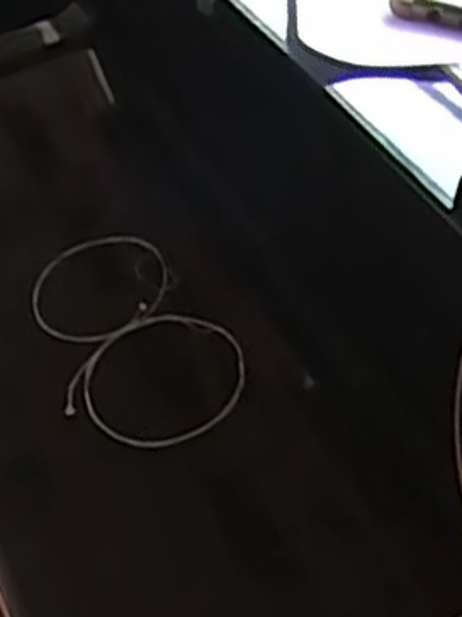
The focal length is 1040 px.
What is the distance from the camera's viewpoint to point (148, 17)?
2.168ft

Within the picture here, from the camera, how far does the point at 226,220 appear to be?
0.52m

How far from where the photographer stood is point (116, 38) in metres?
0.66

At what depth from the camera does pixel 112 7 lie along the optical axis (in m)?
0.66
